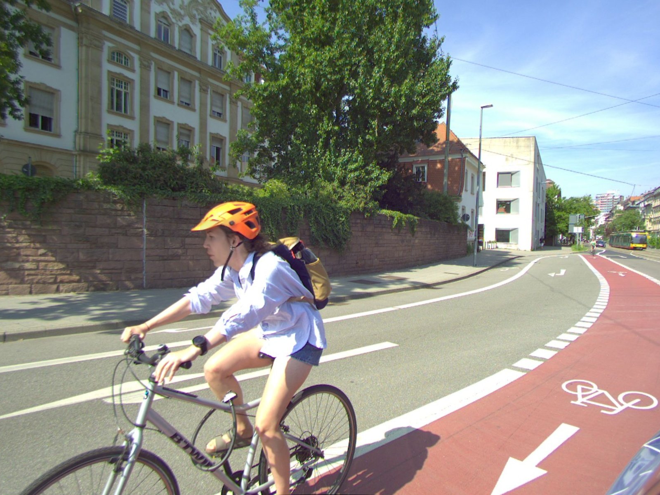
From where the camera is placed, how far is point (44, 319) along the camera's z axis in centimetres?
699

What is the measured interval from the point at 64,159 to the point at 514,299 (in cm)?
2846

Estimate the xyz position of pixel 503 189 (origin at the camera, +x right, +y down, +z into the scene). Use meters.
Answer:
(21.97, -7.02, 51.66)

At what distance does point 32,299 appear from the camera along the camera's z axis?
8.57 meters

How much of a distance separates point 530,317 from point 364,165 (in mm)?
13810

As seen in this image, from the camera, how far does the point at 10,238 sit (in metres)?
8.87

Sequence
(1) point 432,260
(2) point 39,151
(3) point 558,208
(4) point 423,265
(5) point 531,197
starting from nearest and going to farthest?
(4) point 423,265 < (1) point 432,260 < (2) point 39,151 < (5) point 531,197 < (3) point 558,208

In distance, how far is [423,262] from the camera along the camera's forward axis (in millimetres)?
21508

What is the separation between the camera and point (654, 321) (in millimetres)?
7980

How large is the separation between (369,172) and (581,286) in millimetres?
10398

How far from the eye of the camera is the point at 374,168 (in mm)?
20173

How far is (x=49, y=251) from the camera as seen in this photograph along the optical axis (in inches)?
363

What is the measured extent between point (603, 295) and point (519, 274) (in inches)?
262

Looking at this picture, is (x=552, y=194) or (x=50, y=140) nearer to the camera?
(x=50, y=140)

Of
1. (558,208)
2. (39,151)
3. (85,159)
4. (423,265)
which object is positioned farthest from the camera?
(558,208)

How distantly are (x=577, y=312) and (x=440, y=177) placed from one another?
83.2 ft

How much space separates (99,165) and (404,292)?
8970mm

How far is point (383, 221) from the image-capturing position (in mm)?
17193

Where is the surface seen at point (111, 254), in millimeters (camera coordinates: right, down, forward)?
(-5240, 156, 9830)

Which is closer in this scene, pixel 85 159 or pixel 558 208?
pixel 85 159

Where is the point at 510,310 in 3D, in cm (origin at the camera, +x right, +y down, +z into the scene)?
(402, 134, 911)

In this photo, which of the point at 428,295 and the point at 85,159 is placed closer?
the point at 428,295

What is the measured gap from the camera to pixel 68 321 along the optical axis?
271 inches
